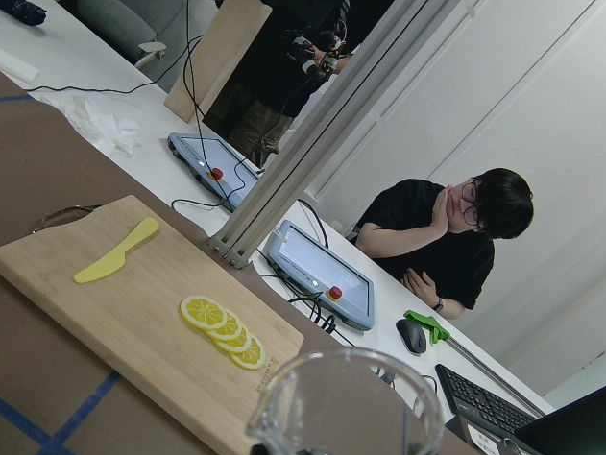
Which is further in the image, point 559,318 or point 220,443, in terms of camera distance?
point 559,318

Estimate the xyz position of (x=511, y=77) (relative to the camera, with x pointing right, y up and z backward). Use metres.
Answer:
(1.057, 0.763, -2.246)

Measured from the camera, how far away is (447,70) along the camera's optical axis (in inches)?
90.43

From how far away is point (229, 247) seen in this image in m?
0.682

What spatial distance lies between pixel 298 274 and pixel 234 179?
1.046 ft

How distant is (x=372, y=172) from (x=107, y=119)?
181.6 cm

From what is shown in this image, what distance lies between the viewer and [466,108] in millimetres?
2339

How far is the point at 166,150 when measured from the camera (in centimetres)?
108.8

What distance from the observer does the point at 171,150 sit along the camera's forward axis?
3.628 ft

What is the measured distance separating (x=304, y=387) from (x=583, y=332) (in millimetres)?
2235

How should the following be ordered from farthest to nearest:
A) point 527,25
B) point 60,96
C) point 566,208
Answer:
point 566,208
point 527,25
point 60,96

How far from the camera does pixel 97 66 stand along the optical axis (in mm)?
1203

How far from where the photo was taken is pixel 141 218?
0.616m

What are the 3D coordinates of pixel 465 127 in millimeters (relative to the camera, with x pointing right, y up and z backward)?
(868, 537, -2372)

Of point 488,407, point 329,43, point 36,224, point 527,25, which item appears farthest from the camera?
point 527,25

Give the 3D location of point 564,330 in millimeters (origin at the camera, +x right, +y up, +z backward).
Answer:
(1296, -512, -2194)

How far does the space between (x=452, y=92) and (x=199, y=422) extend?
2.274m

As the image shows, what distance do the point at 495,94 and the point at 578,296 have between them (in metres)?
1.120

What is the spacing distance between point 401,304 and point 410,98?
1.444m

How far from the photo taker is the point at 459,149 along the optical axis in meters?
2.407

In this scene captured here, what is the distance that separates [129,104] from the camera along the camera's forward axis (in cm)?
115.0

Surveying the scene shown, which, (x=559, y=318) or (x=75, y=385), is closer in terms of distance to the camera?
(x=75, y=385)

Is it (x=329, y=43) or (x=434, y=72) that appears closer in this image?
(x=329, y=43)
